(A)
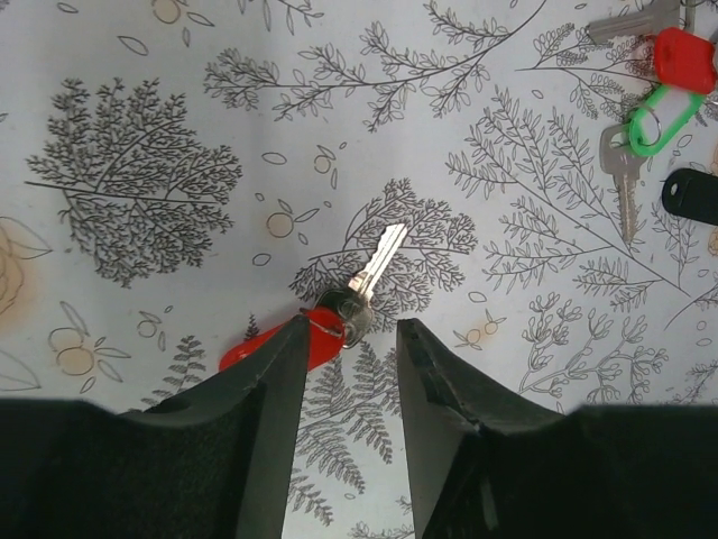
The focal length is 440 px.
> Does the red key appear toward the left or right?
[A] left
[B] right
B
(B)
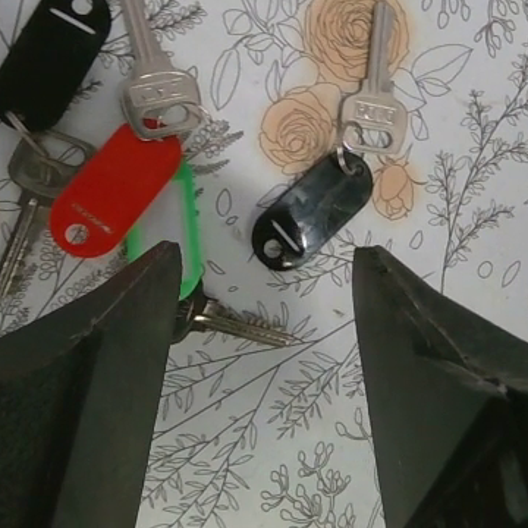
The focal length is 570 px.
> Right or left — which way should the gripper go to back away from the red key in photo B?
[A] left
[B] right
B
